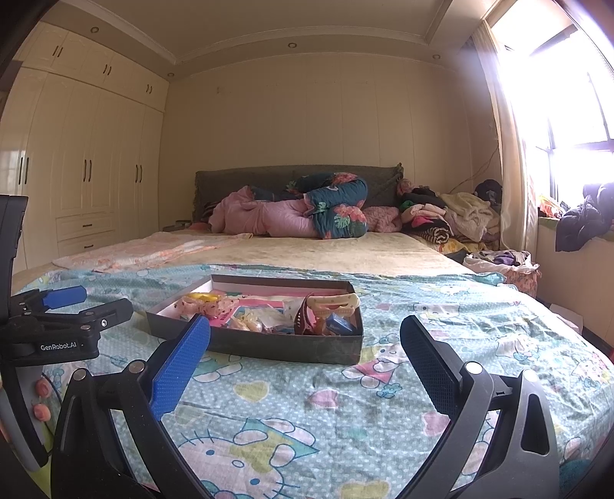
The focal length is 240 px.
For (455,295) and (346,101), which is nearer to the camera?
(455,295)

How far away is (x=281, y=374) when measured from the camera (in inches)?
9.31

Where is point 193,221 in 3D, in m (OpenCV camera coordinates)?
(-1.210, -0.330, 2.345)

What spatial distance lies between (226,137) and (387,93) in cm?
190.9

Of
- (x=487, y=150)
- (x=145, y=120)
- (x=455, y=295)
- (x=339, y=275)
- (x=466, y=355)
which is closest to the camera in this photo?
(x=466, y=355)

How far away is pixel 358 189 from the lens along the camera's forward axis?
1541 mm

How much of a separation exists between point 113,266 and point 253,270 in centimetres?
55.8

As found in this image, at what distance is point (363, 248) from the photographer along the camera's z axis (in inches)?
41.61

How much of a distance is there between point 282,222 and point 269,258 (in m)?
0.631

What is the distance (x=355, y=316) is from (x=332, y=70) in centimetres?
282.3

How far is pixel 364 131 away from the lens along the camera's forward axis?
2208 mm

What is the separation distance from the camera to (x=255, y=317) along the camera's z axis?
0.315m

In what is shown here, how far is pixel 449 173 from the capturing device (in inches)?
84.05

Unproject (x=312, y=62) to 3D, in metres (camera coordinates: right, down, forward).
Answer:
(0.096, -2.223, 2.108)

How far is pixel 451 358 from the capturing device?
7.0 cm

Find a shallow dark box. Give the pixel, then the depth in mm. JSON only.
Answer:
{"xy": [284, 348], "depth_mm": 258}

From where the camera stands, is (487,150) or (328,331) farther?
(487,150)

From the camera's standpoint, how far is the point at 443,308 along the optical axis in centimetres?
37.7

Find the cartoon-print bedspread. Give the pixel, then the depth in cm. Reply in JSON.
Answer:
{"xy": [307, 403], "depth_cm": 19.9}
